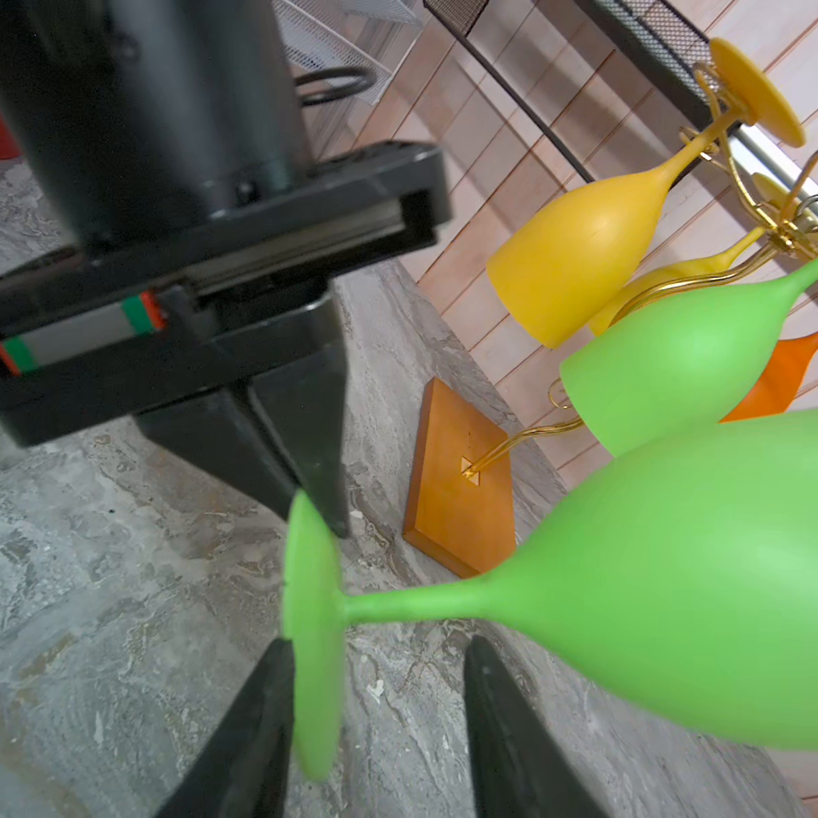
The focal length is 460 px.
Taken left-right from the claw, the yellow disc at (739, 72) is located 18.7 cm to the right.
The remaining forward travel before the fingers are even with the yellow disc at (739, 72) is 22.8 cm.
